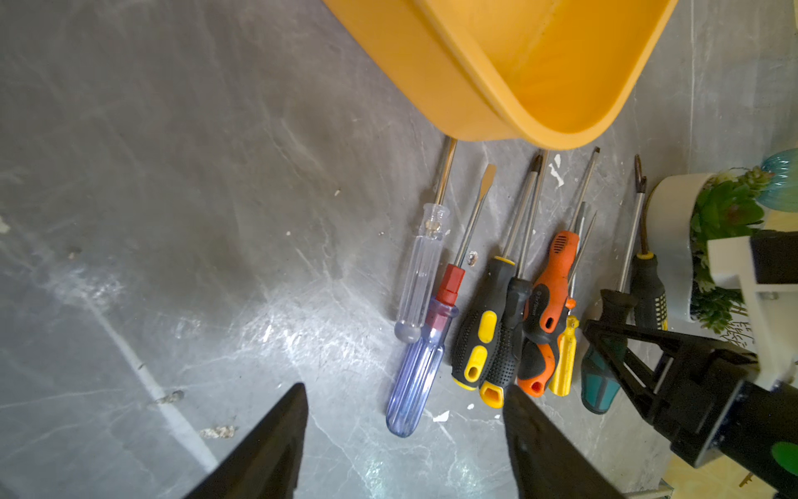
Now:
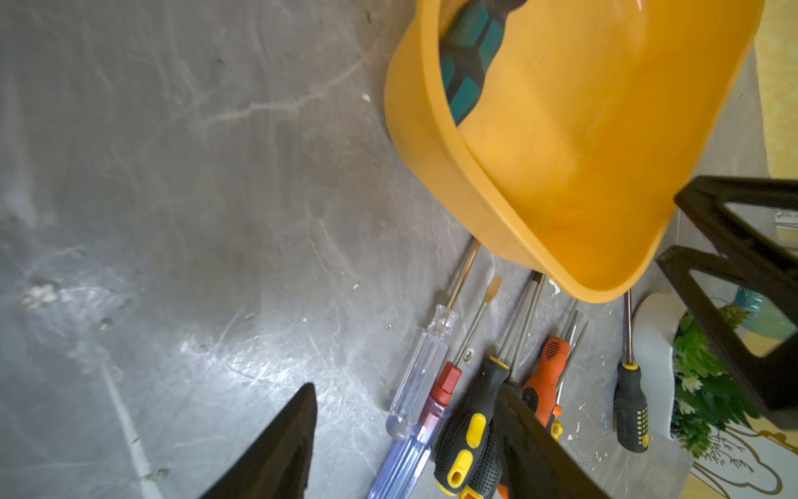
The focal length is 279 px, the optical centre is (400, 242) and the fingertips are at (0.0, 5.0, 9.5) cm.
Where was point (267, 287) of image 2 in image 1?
[239, 201]
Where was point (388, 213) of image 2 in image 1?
[358, 107]
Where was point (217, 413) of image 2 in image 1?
[218, 334]
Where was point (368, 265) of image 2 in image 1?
[346, 168]
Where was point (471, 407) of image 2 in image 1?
[481, 307]
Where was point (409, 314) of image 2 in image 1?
[401, 219]
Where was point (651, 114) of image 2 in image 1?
out of view
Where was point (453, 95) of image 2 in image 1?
out of view
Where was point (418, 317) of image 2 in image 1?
[410, 221]
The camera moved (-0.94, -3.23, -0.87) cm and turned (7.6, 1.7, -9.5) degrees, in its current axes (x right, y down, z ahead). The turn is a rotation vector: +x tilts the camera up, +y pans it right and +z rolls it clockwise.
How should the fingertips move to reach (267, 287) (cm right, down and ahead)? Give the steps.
In image 1: (239, 201)
Lens distortion: small
Without the rotation = (239, 201) rotated by (-7.6, -1.7, 9.5) degrees = (237, 211)
Shift in y = 211 - 287 = -76 px
Pixels from centre = 211 - 242 = -31 px
Depth = (focal length * move down - pixels from centre * move ahead) / shift = (279 * (-3.23) - (-31) * (-0.87)) / (-76) = (-901.17 - 26.97) / (-76) = -928.14 / (-76) = 12.2 cm
Right of the camera = (x - centre x) * depth / focal length = (267 - 400) * 12.2 / 279 = -5.8 cm
Down from the camera = (y - centre y) * depth / focal length = (287 - 242) * 12.2 / 279 = 2.0 cm
From the fingertips = (right, down, depth) - fingertips = (-5.8, 2.0, 12.2) - (0.0, 5.0, 9.5) = (-5.8, -3.0, 2.7) cm
Between the fingers? no
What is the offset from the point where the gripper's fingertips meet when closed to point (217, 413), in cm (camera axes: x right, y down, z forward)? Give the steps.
In image 1: (218, 334)
Lens distortion: small
Without the rotation = (218, 334) rotated by (-7.6, -1.7, 9.5) degrees = (180, 344)
Shift in y = 344 - 413 = -69 px
Pixels from centre = 344 - 242 = 102 px
Depth = (focal length * move down - pixels from centre * move ahead) / shift = (279 * (-3.23) - 102 * (-0.87)) / (-69) = (-901.17 - (-88.74)) / (-69) = -812.43 / (-69) = 11.8 cm
Right of the camera ~ -7.8 cm
Down from the camera ~ 6.8 cm
From the fingertips = (right, down, depth) - fingertips = (-7.8, 6.8, 11.8) - (0.0, 5.0, 9.5) = (-7.8, 1.8, 2.3) cm
Between the fingers? no
